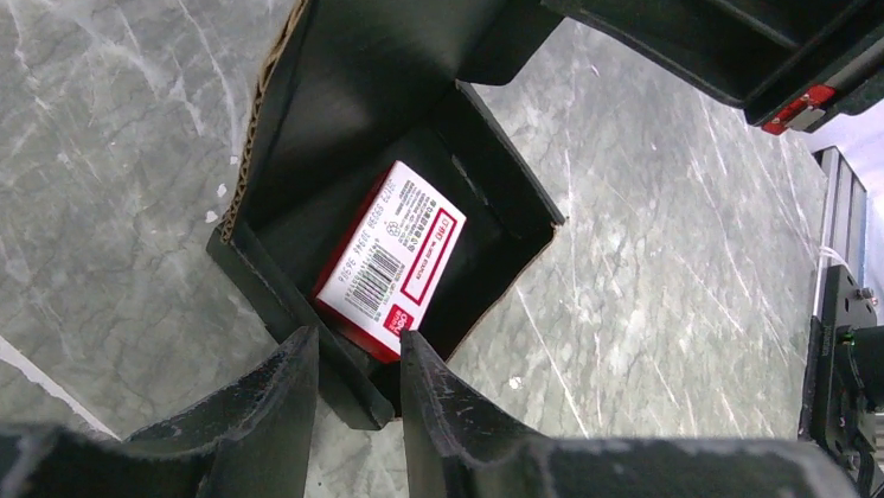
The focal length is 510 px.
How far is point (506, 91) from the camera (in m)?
0.279
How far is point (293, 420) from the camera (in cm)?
10.6
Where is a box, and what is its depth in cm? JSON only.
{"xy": [383, 270], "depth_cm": 18.2}
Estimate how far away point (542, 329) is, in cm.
24.6
